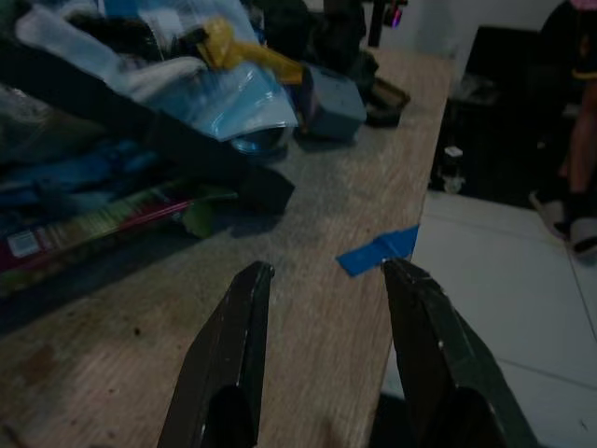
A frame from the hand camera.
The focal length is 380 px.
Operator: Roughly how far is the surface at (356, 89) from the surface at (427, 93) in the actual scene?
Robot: 5.2 inches
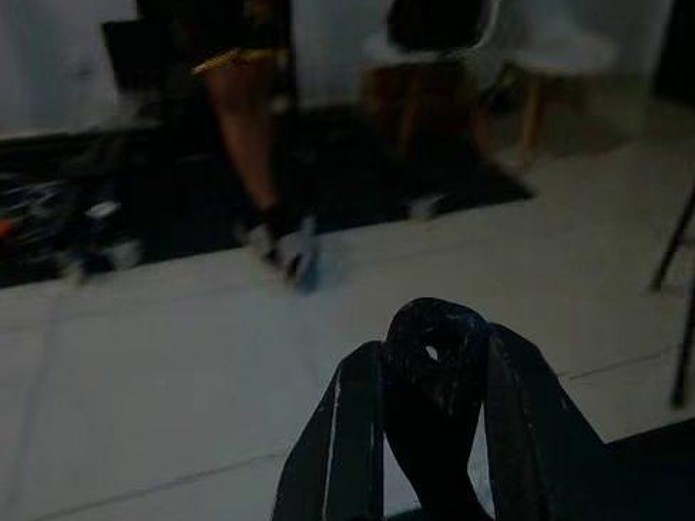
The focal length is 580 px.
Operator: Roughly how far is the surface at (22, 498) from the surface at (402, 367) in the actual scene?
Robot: 46.7 inches
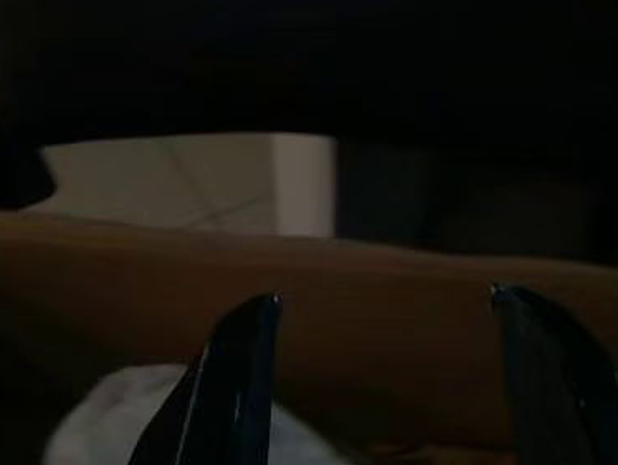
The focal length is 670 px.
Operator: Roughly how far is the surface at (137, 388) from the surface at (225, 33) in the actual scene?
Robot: 8.0 inches
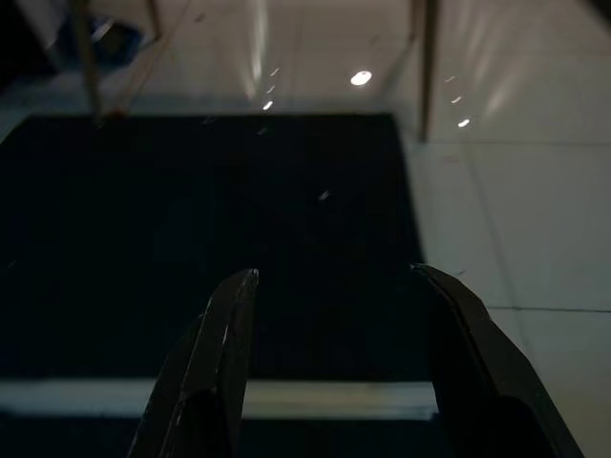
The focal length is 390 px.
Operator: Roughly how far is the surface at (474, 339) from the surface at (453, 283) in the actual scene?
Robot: 0.8 inches
